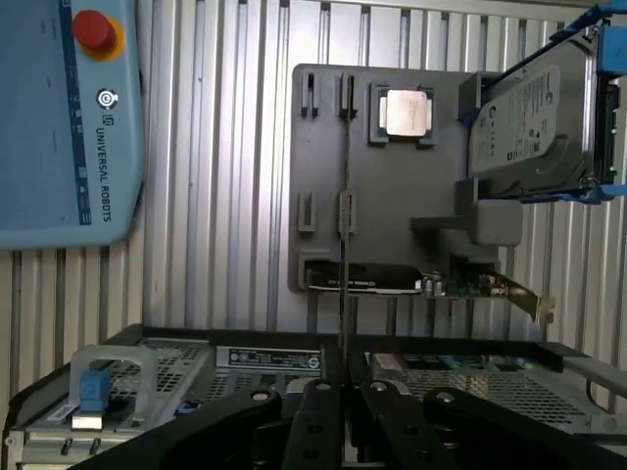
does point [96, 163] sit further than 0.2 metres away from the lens yes
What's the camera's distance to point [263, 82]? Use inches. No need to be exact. 15 inches
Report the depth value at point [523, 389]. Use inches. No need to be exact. 12 inches
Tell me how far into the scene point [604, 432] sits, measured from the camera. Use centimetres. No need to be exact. 23 centimetres
